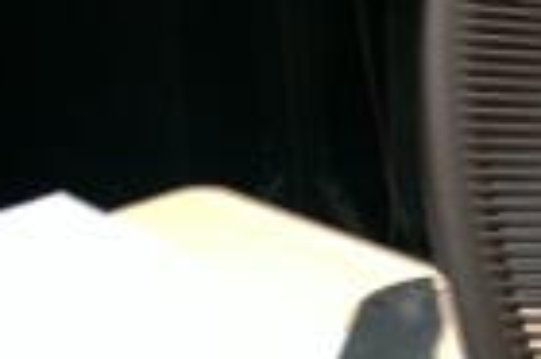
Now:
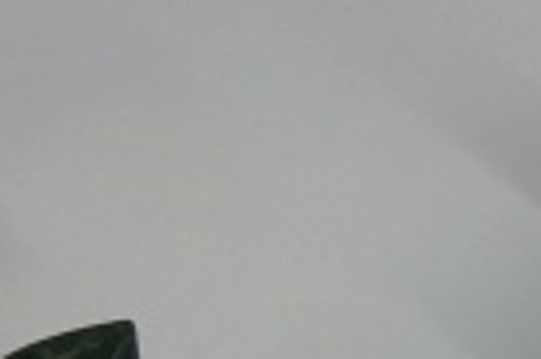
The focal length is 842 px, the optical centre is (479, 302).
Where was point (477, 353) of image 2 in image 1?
out of view
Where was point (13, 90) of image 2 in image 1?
out of view
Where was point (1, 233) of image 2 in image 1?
out of view
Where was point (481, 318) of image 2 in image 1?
out of view
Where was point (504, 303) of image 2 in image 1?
out of view
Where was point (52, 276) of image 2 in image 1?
out of view
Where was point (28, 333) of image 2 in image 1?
out of view
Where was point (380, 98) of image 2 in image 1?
out of view
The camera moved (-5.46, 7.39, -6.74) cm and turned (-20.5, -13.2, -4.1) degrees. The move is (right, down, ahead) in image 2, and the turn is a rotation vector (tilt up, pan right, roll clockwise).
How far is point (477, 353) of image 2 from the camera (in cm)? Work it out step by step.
In image 1: out of view, so can't triangulate
Depth by eye ≈ 24.2 cm
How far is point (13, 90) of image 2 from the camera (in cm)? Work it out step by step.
In image 1: out of view, so can't triangulate
Depth by eye ≈ 35.1 cm
